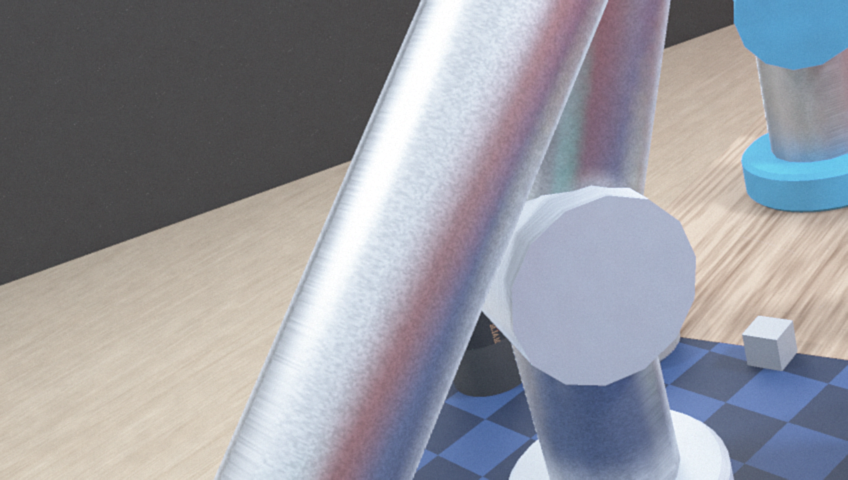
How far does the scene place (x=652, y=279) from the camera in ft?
1.654

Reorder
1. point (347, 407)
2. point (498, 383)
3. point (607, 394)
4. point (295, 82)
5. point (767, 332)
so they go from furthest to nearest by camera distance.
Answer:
point (295, 82) → point (498, 383) → point (767, 332) → point (607, 394) → point (347, 407)

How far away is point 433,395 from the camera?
418mm

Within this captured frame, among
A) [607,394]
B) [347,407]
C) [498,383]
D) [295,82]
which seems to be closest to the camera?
[347,407]

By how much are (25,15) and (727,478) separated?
382.8cm

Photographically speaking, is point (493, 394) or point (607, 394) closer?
point (607, 394)

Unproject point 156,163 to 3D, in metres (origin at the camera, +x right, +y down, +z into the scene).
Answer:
(-1.049, -0.300, 4.207)

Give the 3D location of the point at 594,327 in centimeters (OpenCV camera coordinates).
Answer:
(8.0, 4.1, 50.3)

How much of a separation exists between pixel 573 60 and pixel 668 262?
0.119 metres

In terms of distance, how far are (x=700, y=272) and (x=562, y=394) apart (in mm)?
337

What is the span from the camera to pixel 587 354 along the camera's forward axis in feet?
1.661

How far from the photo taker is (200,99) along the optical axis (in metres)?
4.168

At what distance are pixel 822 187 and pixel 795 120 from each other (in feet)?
0.193

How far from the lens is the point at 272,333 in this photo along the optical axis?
3.157 m

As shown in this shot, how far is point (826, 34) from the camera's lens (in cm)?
81.6

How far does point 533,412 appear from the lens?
56.8 cm

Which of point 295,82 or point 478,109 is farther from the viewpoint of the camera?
point 295,82

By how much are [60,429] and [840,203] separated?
101.18 inches

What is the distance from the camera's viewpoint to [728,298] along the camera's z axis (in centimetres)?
79.3

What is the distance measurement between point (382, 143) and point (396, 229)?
0.038 m

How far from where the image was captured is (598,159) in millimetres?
494

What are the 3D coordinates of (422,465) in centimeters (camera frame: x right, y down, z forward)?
(-0.1, 15.0, 71.2)
